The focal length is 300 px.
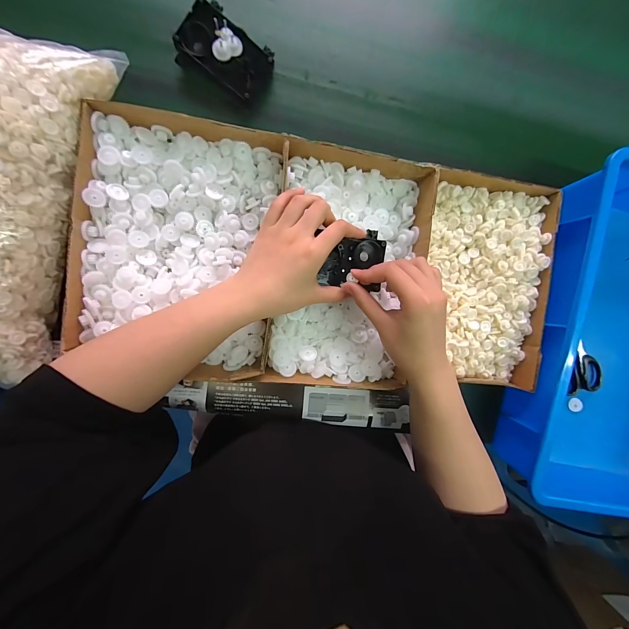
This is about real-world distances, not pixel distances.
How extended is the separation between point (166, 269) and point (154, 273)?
0.015 m

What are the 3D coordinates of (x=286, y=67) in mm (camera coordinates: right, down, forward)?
(-35, -309, 370)

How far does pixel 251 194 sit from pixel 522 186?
12.89 inches

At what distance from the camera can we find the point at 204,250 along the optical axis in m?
0.342

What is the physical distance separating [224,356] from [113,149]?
0.801 ft

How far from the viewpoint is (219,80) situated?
34.9 cm

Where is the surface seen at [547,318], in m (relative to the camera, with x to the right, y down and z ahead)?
(0.286, 0.005, 0.363)

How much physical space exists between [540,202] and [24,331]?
592 mm

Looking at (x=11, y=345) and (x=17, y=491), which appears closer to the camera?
(x=17, y=491)

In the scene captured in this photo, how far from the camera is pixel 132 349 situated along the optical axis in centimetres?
25.8

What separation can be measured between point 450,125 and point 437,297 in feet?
0.904

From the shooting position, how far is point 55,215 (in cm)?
29.0

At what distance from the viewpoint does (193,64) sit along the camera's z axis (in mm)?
340

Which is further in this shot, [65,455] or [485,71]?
[485,71]

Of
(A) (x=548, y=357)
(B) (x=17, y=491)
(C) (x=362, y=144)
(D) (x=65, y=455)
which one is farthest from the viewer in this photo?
(C) (x=362, y=144)

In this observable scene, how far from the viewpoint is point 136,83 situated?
0.358 meters

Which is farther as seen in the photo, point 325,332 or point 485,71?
point 485,71

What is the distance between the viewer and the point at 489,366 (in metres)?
0.393

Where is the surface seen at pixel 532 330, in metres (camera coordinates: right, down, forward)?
(0.280, 0.020, 0.380)

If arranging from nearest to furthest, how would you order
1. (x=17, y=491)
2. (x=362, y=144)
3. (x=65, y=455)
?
(x=17, y=491) < (x=65, y=455) < (x=362, y=144)

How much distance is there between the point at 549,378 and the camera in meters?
0.352

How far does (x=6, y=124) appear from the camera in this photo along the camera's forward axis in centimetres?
24.9

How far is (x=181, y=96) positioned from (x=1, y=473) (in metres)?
0.414
